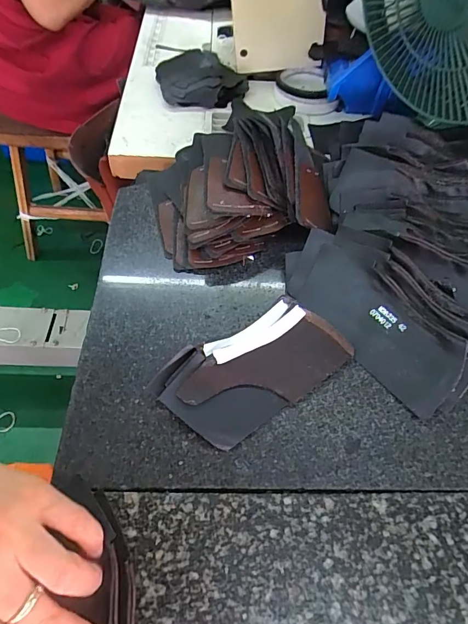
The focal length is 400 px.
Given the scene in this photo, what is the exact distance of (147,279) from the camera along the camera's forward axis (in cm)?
40.6

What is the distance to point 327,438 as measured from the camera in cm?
32.0

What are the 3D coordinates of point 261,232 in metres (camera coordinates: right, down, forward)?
(0.028, -0.080, 0.408)

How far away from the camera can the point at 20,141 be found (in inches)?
40.75

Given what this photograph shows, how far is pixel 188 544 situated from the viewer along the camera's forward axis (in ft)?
0.894

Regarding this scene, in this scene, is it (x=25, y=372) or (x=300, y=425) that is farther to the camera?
(x=25, y=372)

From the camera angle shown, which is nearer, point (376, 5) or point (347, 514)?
point (347, 514)

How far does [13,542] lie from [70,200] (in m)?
1.327

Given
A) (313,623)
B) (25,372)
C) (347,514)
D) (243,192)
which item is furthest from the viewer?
(25,372)

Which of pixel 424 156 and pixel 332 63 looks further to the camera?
pixel 332 63

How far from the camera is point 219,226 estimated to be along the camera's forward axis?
40.2 cm

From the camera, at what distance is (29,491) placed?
0.762 ft

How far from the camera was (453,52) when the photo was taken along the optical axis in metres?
0.391

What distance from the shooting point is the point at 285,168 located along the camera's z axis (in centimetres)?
42.1

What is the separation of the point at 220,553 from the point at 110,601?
0.072 m

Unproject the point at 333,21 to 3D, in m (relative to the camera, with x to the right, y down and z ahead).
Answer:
(0.163, -0.475, 0.659)

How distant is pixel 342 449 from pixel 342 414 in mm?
29

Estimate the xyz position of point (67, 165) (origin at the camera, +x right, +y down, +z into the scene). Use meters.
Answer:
(-0.601, -0.526, 1.451)

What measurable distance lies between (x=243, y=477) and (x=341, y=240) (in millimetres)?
229

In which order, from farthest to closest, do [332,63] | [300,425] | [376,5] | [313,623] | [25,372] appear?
[25,372] > [332,63] > [376,5] > [300,425] > [313,623]

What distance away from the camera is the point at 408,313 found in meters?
0.354

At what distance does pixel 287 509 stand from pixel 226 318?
17.0 cm

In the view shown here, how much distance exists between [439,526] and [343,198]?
1.047 feet
